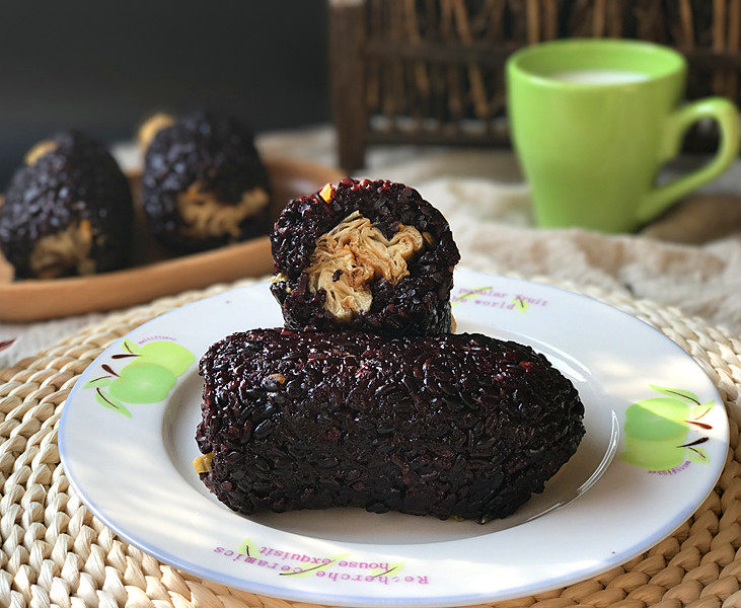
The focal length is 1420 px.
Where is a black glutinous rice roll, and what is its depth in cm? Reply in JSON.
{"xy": [382, 424], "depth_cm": 41.8}
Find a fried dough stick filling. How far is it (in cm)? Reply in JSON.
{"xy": [359, 262], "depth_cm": 45.7}
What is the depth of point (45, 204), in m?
0.63
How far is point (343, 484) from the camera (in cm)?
42.8
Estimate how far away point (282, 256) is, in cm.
45.8
